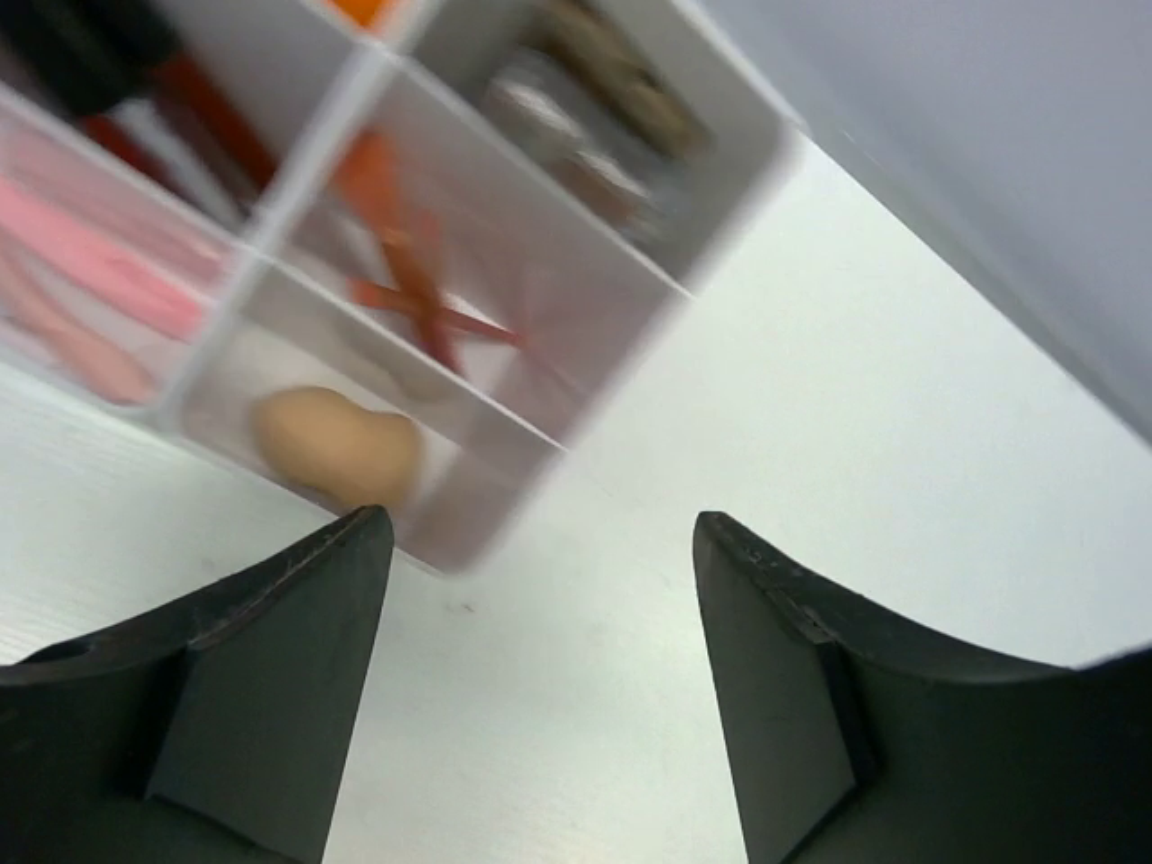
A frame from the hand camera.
If the photo were mistakenly rotated 180 degrees and then flipped left-to-right, which side of centre would the beige sponge be on, right or left?
left

Which image direction, left or right, takes a centred tool toward the beige sponge?
left

